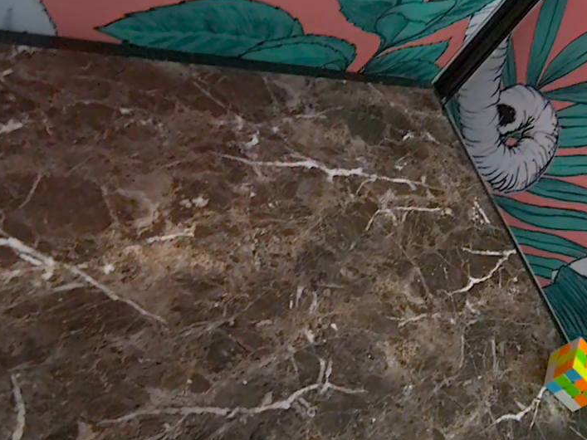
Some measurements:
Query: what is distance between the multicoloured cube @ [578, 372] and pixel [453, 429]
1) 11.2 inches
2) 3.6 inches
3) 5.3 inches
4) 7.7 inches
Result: 4
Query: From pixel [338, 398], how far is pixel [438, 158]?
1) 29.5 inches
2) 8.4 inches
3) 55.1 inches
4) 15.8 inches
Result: 4
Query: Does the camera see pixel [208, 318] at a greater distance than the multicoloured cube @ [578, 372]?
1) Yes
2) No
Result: 2
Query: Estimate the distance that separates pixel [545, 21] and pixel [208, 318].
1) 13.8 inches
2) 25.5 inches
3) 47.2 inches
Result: 2
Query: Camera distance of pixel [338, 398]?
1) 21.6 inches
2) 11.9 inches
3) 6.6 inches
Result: 1
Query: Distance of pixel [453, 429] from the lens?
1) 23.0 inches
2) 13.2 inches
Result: 1
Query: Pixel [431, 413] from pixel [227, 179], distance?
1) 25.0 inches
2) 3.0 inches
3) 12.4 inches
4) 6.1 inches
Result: 3
